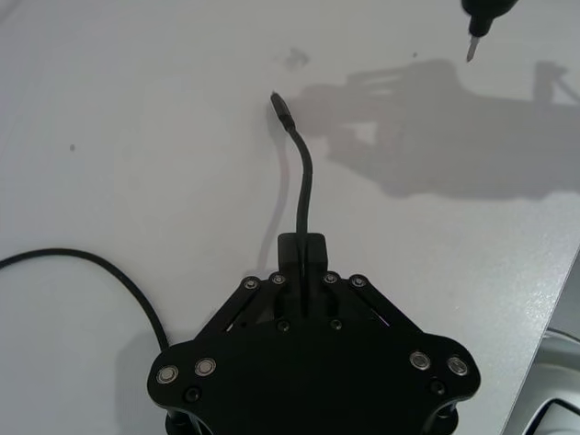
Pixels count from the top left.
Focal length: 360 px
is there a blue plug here no
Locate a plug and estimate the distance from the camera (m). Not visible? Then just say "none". <282, 107>, 0.24 metres
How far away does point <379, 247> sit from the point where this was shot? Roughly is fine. 0.21 metres
